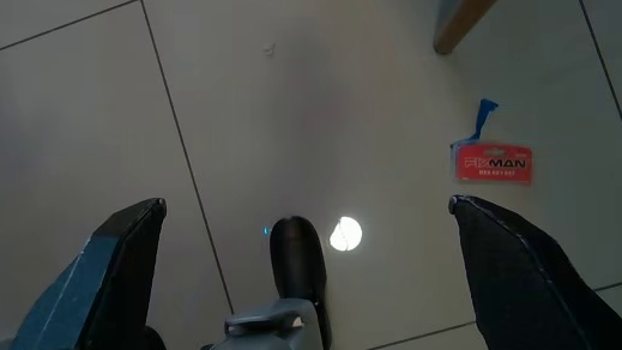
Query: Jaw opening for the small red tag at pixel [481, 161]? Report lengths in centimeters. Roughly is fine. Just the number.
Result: 5
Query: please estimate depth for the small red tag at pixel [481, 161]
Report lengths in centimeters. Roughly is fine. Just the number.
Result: 66
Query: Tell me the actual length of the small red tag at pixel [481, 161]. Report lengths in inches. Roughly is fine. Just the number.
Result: 4
